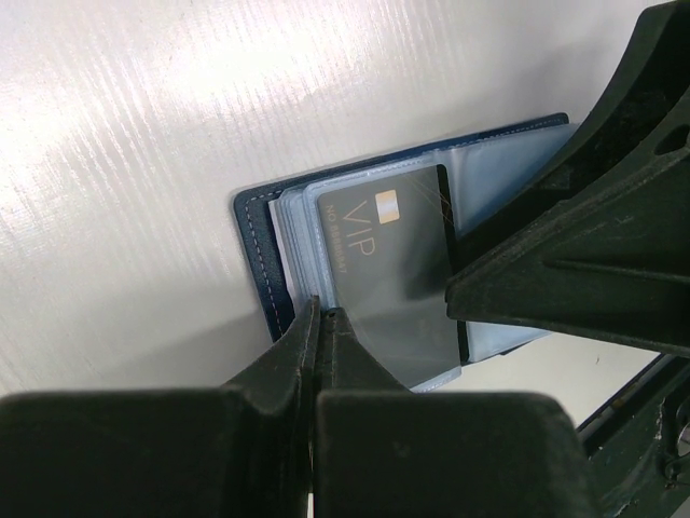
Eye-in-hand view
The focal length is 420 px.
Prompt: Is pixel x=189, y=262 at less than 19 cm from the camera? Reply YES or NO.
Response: YES

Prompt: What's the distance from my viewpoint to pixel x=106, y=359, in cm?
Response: 12.9

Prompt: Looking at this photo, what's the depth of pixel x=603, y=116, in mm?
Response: 149

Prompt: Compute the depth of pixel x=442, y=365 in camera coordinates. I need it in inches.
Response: 6.9

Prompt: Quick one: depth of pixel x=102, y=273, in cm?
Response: 12.5

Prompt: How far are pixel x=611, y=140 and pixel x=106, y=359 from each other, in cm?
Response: 18.5

